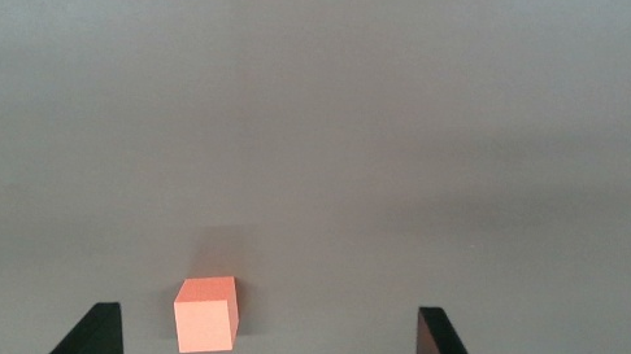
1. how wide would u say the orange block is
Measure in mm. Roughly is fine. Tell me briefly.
roughly 68 millimeters
